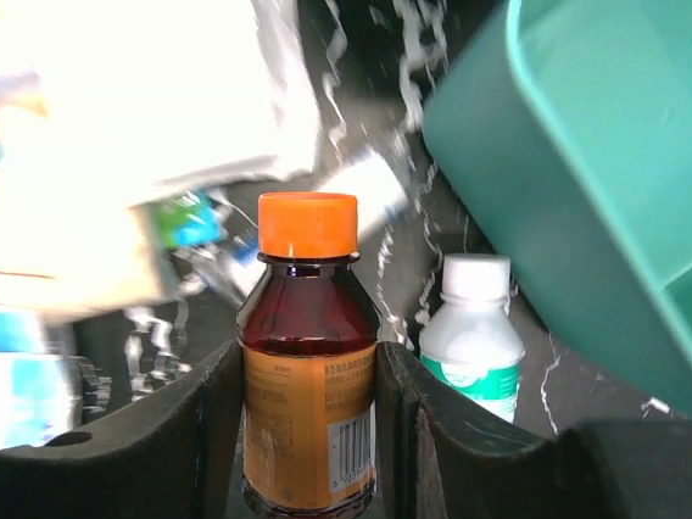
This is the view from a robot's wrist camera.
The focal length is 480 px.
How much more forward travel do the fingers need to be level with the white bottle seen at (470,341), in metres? Still 0.031 m.
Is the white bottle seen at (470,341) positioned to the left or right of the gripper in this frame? Right.
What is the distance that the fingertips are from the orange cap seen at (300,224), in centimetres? 4.6 cm, roughly.
